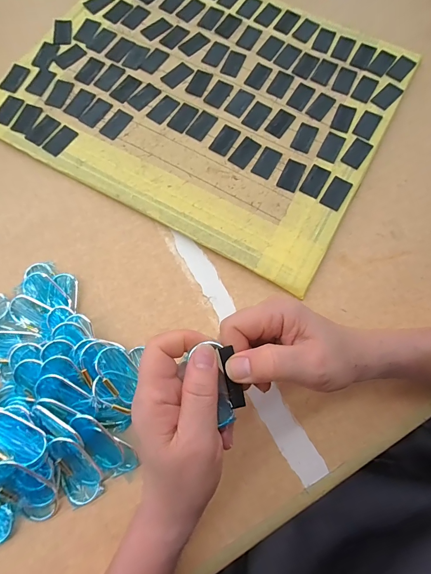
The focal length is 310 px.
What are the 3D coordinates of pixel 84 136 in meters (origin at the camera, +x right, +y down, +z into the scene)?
(-0.162, -0.186, 0.389)

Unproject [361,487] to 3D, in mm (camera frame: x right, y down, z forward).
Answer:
(172, 236, 366)

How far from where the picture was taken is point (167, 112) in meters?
0.40

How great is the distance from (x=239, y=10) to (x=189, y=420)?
1.783ft

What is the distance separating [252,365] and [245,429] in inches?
5.00

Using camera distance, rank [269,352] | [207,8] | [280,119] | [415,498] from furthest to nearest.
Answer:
[207,8], [280,119], [415,498], [269,352]

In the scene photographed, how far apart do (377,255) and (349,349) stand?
176 mm

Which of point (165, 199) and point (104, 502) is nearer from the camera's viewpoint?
point (104, 502)

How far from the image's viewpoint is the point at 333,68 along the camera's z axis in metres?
0.43

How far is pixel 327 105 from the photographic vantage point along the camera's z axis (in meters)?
0.41

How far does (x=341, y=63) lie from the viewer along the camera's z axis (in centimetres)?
42.8

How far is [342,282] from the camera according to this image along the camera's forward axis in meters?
0.34

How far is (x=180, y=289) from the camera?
0.34m

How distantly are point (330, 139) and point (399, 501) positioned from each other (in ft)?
1.37

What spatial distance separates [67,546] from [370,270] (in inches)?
15.48

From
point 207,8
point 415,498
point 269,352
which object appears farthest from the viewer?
point 207,8

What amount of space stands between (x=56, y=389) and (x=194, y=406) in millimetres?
153

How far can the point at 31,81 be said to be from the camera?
412 mm

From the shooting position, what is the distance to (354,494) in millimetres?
365

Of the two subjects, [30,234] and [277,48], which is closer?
[30,234]

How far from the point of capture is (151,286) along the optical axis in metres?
0.34

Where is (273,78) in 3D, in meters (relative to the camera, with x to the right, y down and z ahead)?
(0.077, -0.278, 0.419)

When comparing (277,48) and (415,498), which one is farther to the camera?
(277,48)
